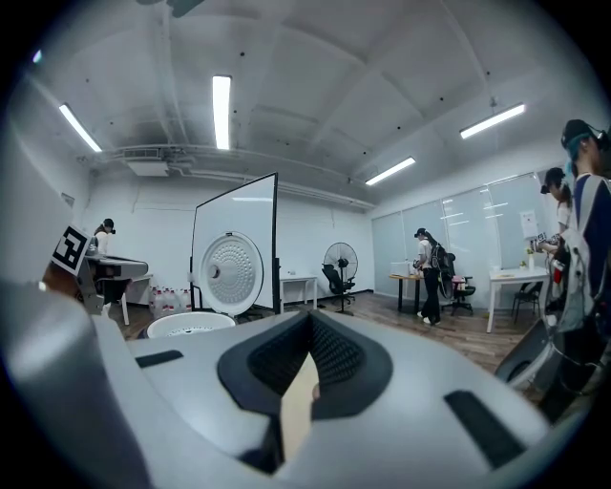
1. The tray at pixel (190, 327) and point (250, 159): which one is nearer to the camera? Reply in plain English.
Between the tray at pixel (190, 327) and point (250, 159), the one closer to the camera is the tray at pixel (190, 327).
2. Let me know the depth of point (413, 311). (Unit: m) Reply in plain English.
Point (413, 311) appears at a camera distance of 2.37 meters.
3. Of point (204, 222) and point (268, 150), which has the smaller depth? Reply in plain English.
In the depth comparison of point (204, 222) and point (268, 150), the closer one is point (204, 222).
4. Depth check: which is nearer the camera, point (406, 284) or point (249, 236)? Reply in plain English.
Comparing how far point (406, 284) and point (249, 236) are from the camera, the nearer is point (249, 236).
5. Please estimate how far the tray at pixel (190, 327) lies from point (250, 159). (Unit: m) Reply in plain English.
Point (250, 159) lies at a distance from the tray at pixel (190, 327) of about 3.59 meters.
